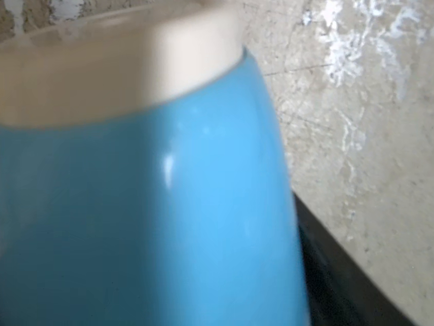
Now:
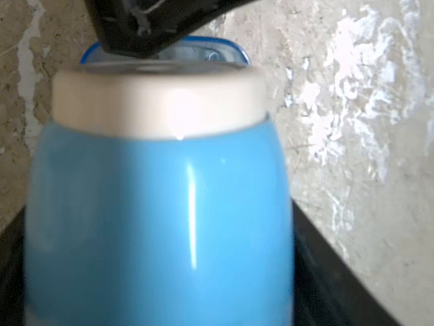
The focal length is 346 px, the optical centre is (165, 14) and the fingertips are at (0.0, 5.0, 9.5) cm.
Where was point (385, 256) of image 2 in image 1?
[393, 175]
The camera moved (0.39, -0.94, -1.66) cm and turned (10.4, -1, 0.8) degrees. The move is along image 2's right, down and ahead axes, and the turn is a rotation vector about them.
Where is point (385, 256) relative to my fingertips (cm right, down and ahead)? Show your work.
In image 1: (393, 175)
Lens distortion: small
Corrected for the turn = (393, 175) rotated by (-10.4, 1, -0.8) degrees = (431, 258)
Shift in x = 431 - 385 = 46 px
Pixels from centre = 431 - 165 = 266 px
Depth = (focal length * move right - pixels from centre * move ahead) / shift = (346 * 0.39 - 266 * (-1.66)) / 46 = (134.94 - (-441.56)) / 46 = 576.5 / 46 = 12.5 cm
Right of the camera ≈ 8.0 cm
Down from the camera ≈ 8.2 cm
From the fingertips = (right, down, depth) - fingertips = (8.0, 8.2, 12.5) - (0.0, 5.0, 9.5) = (8.0, 3.2, 3.0) cm
Between the fingers? no
